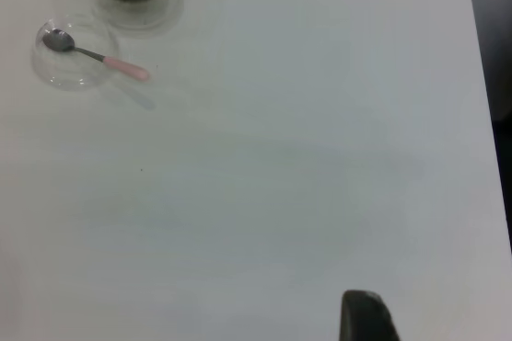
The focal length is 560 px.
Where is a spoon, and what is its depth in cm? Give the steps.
Location: (58, 40)
Edges: (44, 36), (147, 71)
Size in pixels = sqrt((147 - 44)**2 + (71 - 36)**2) = 109 px
Real size ~ 11.2 cm
Depth = focal length * real size / size in pixels = 560 * 11.2 / 109 = 57.5 cm
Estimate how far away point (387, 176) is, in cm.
53.0
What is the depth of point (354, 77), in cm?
58.4
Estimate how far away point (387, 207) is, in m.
0.515
